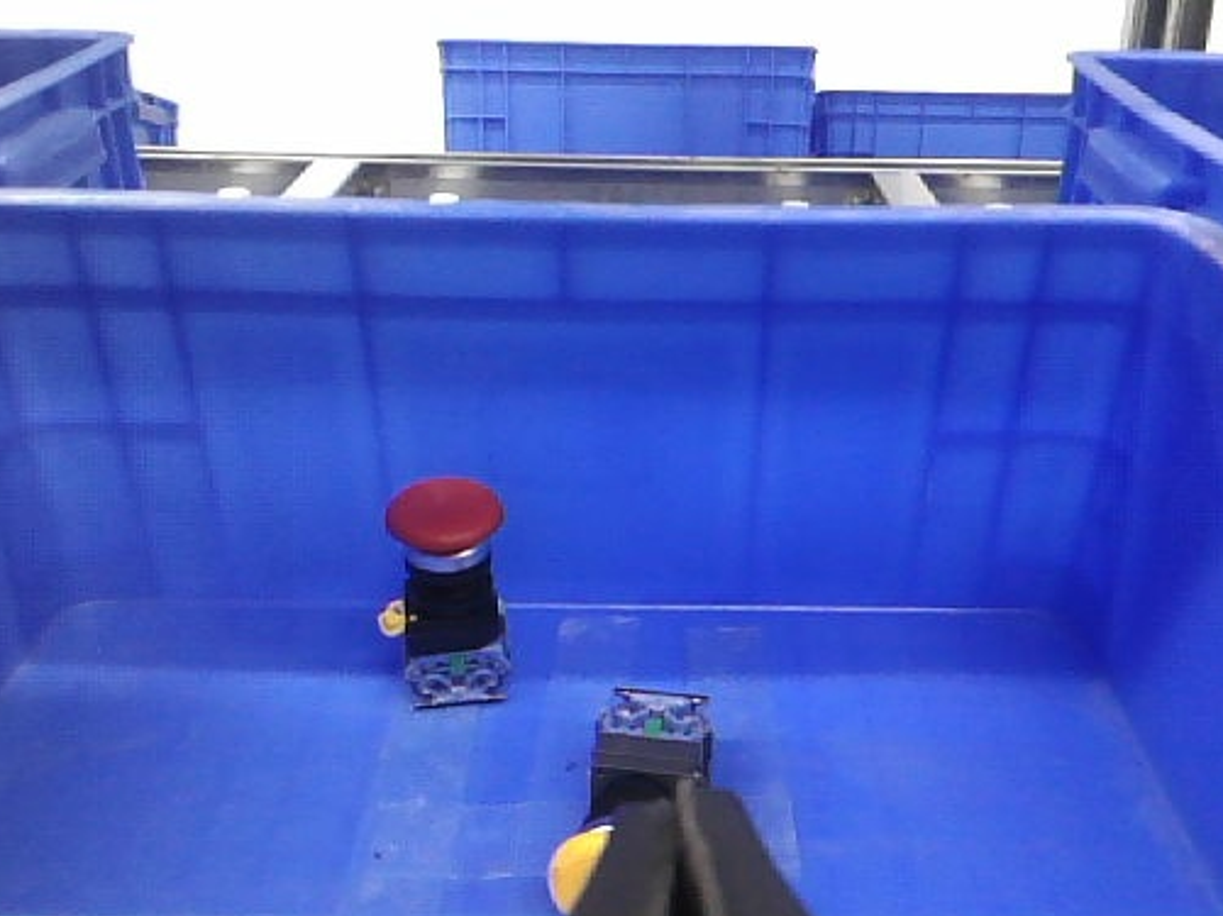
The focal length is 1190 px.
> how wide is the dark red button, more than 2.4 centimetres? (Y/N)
Y
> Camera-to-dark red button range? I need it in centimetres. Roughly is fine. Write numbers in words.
thirty-seven centimetres
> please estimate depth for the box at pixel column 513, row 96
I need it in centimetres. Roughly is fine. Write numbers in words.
one hundred two centimetres
